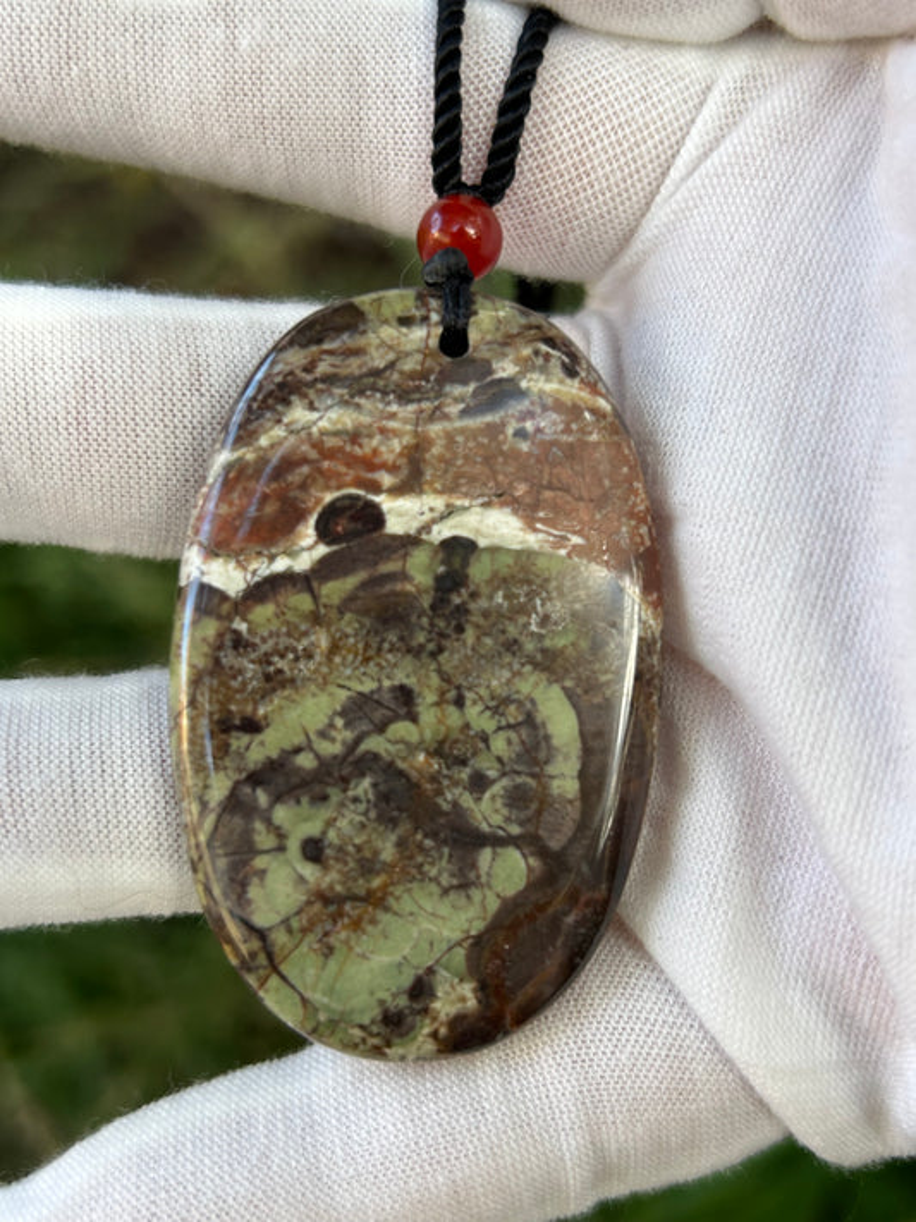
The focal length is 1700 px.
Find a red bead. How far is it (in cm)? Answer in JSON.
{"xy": [461, 231], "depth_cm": 13.6}
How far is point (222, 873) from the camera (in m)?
0.130
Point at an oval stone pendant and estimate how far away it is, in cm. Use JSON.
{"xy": [415, 672], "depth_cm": 13.1}
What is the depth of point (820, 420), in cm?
13.1
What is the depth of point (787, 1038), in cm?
13.2
